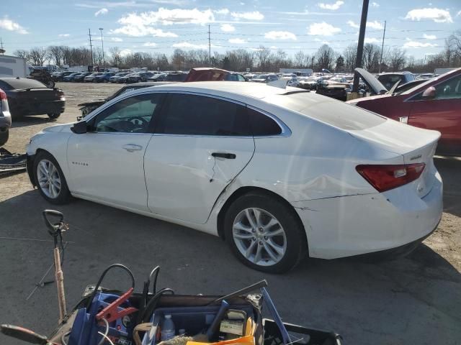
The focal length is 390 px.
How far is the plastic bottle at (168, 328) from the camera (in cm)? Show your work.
Edges: (167, 314), (167, 340)
Real span: about 13.5 cm
Span in the image = 340 - 314 = 26 px
Distance from the camera = focal length * real span / span in the image = 390 * 13.5 / 26 = 202.5 cm
